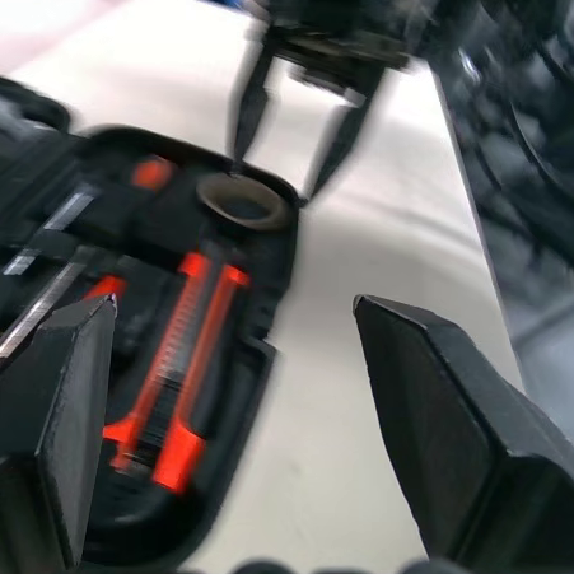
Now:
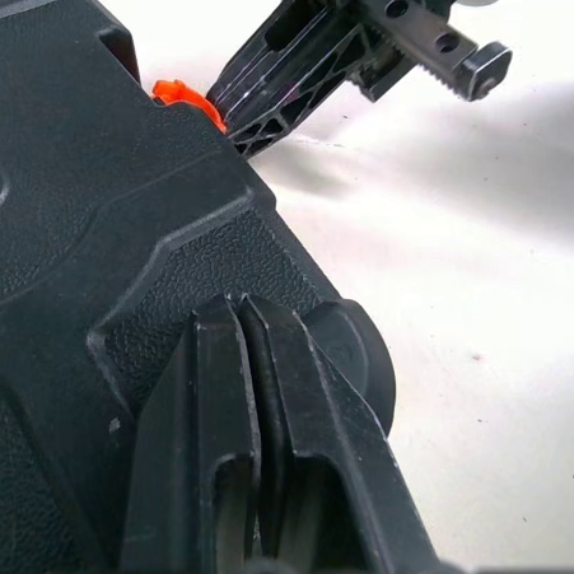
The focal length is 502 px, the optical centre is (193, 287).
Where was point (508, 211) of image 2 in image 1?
[359, 370]
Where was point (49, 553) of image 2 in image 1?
on the gripper
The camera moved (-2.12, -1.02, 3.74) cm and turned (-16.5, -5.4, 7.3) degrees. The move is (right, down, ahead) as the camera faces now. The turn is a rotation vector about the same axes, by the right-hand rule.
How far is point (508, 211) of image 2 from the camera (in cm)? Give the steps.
Match in image 1: (359, 370)
Lens distortion: too large to triangulate
Depth ≈ 19.3 cm
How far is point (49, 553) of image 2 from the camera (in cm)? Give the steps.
Match in image 1: it moves with the camera, so can't triangulate
Depth ≈ 7.9 cm
